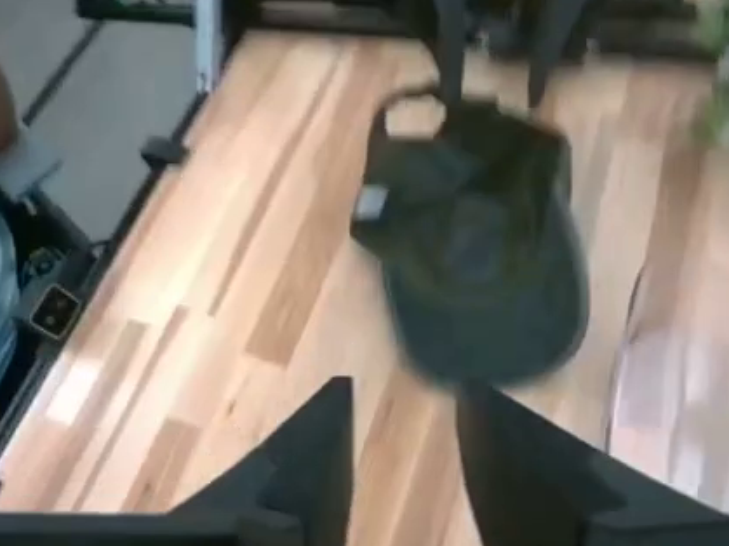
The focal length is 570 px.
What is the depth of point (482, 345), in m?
0.46
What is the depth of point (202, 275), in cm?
55.9
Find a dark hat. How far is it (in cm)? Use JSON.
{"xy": [463, 223], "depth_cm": 50.3}
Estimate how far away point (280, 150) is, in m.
0.62
